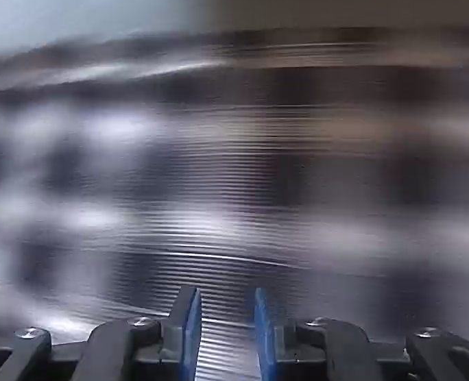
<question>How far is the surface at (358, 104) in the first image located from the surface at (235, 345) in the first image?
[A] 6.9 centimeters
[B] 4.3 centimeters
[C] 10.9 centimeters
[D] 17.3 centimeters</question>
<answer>C</answer>
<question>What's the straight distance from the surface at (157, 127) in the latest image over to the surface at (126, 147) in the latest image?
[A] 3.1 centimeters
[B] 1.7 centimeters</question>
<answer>B</answer>
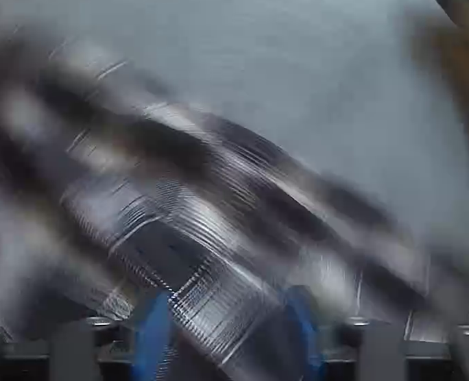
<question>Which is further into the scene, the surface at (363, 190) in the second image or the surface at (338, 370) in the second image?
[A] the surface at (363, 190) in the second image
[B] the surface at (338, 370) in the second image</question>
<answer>A</answer>
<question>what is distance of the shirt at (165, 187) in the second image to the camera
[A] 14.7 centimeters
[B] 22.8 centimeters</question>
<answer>B</answer>
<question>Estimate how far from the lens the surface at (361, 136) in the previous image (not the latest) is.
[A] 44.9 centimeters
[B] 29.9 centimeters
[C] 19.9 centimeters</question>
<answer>C</answer>
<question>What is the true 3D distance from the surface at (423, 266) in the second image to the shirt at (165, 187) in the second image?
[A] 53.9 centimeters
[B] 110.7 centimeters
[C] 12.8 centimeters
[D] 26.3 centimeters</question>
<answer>C</answer>
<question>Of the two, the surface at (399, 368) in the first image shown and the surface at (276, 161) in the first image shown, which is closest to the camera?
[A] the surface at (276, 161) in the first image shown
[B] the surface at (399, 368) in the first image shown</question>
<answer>B</answer>
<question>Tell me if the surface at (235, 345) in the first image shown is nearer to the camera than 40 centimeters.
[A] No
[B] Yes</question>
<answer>B</answer>
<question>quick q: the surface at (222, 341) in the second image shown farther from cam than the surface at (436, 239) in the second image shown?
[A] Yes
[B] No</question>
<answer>B</answer>
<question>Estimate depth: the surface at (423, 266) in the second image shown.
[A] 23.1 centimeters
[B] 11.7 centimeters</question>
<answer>A</answer>
